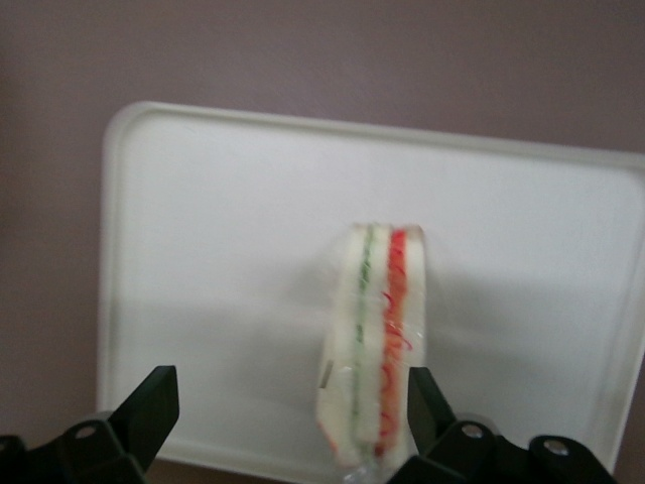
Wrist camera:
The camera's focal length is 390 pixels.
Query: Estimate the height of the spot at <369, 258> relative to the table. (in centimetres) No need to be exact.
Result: The spot at <369, 258> is 5 centimetres above the table.
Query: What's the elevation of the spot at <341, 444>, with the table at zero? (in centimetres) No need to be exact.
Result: Relative to the table, the height of the spot at <341, 444> is 6 centimetres.
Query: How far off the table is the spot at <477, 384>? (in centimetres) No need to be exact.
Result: Measured up from the table, the spot at <477, 384> is at 0 centimetres.
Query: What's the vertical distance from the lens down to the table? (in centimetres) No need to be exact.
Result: The lens's height over the table is 28 centimetres.
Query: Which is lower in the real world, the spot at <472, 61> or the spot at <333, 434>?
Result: Of the spot at <472, 61> and the spot at <333, 434>, the spot at <472, 61> is lower.
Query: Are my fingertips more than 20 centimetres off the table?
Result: nope
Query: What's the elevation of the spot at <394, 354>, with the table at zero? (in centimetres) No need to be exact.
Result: The spot at <394, 354> is 6 centimetres above the table.
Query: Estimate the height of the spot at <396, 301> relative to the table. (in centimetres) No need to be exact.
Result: Relative to the table, the height of the spot at <396, 301> is 5 centimetres.
